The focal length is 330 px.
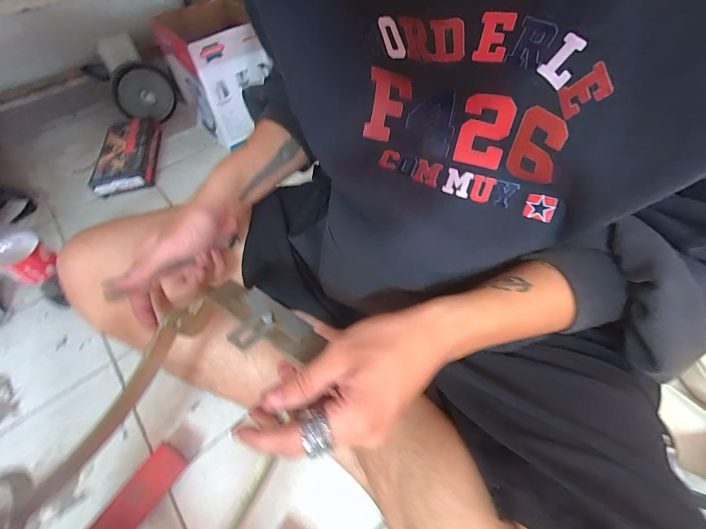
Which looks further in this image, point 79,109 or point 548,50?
point 79,109

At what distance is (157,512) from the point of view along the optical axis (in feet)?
1.22

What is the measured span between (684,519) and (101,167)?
93.0cm

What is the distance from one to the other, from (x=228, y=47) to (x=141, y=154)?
0.29 meters

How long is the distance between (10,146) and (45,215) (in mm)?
246

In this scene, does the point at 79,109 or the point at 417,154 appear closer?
the point at 417,154

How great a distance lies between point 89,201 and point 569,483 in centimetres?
86.3

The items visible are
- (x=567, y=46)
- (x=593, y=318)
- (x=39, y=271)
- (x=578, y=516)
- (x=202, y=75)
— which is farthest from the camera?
(x=202, y=75)

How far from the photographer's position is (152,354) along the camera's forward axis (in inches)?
10.37

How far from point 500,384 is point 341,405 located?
0.18 metres

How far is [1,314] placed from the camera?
19.99 inches

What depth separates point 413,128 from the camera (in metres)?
0.28

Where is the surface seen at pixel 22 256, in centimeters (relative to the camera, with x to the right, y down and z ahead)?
(-43.6, -1.0, 43.4)

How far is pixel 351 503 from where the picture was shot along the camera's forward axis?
1.246ft

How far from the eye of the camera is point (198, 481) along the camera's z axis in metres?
0.39

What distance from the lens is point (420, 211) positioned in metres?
0.27

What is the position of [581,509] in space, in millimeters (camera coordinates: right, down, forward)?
(152, 163, 219)

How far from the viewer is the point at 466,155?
0.28m

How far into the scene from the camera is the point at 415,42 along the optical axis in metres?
0.22

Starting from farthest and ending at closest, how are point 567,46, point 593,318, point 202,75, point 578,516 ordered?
point 202,75 > point 593,318 > point 578,516 > point 567,46

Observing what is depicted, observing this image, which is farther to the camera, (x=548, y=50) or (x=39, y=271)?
(x=39, y=271)

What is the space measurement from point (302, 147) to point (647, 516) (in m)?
0.44

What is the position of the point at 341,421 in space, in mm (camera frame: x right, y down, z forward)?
(-7, 94, 198)
